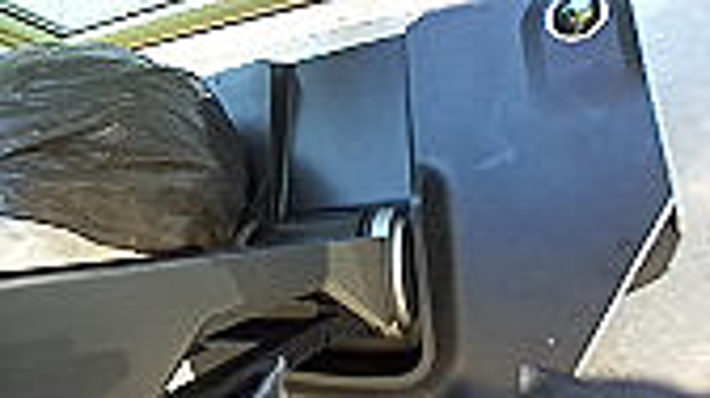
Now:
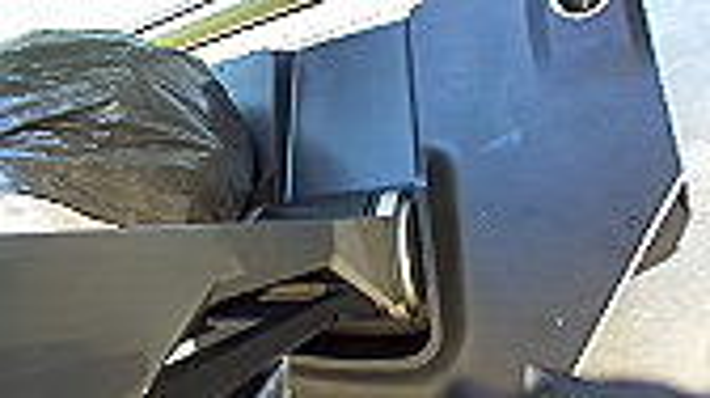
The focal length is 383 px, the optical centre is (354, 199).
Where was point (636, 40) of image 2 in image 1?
[628, 64]
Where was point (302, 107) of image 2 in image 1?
[299, 123]
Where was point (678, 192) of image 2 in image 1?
[669, 214]
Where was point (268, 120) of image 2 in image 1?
[264, 134]
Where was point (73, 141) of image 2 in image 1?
[73, 163]
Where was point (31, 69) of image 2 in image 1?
[31, 88]
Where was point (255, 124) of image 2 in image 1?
[251, 138]
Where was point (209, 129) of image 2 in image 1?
[207, 149]
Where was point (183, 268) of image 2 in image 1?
[180, 307]
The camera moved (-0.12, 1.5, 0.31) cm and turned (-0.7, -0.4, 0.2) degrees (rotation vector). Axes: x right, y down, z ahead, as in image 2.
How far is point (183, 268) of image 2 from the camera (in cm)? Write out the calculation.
Match in image 1: (180, 307)
Lens distortion: small
With the camera's turn undone = (180, 307) rotated by (0.7, 0.4, -0.2) degrees = (184, 302)
Shift in y = 302 - 268 = 34 px
Pixels from centre = 302 - 199 = 103 px
Depth = (focal length · move down - pixels from centre · move ahead) / shift = (383 · 1.5 - 103 · 0.31) / 34 = (574.5 - 31.93) / 34 = 542.57 / 34 = 16.0 cm
